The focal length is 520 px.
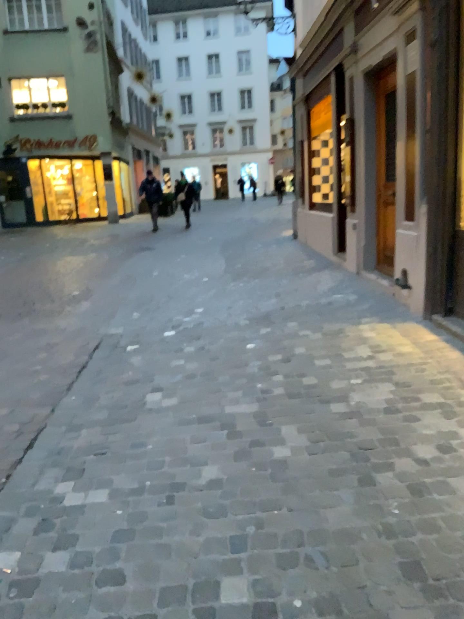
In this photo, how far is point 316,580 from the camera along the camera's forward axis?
166 cm

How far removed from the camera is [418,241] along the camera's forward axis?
436cm

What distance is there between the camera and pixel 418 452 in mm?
2340

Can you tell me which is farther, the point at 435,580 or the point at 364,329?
the point at 364,329

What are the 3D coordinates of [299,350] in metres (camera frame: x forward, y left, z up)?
(3.80, -0.50, -0.35)

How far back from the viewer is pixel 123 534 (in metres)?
1.97

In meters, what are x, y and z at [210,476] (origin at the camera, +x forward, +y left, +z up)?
(2.30, 0.09, -0.77)

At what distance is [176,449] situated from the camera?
2557 mm

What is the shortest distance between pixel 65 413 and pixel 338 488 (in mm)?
1717

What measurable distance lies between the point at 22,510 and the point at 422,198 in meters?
3.68

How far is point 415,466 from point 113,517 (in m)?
1.29

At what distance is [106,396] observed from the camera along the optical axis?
3275 millimetres

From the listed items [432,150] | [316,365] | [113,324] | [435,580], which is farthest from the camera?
[113,324]

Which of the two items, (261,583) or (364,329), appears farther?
(364,329)

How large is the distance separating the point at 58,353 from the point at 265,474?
2407 mm

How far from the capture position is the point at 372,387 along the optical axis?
3080mm

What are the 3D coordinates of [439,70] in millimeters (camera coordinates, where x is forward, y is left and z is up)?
(3920, -1583, 1762)

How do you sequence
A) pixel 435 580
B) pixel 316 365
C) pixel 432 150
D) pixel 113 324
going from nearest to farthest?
pixel 435 580 < pixel 316 365 < pixel 432 150 < pixel 113 324

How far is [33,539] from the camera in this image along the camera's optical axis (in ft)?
6.51

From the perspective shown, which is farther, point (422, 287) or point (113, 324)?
point (113, 324)

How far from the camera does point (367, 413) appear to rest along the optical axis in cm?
275

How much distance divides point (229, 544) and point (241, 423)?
93 centimetres

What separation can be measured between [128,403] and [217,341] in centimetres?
120
